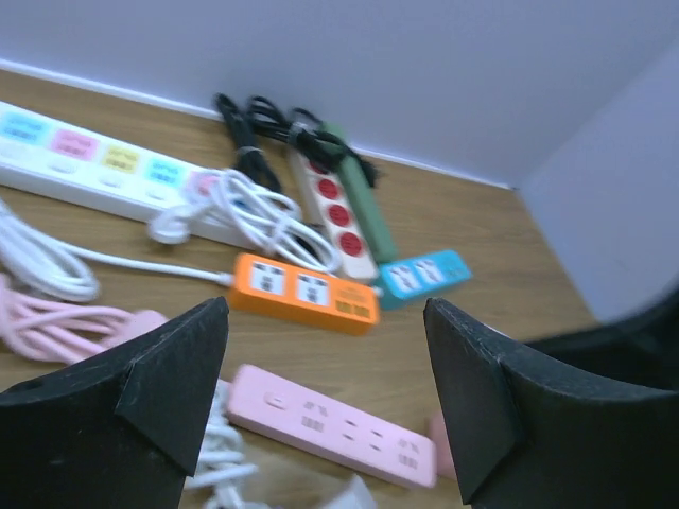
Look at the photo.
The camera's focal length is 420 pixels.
- Forward gap along the gripper's pointing direction between gripper tips and the pink power strip at [267, 405]?
- 1.5 inches.
- The pink power strip at [267, 405], left or right of the fingertips, and how much?
- Left: 2.2 inches.
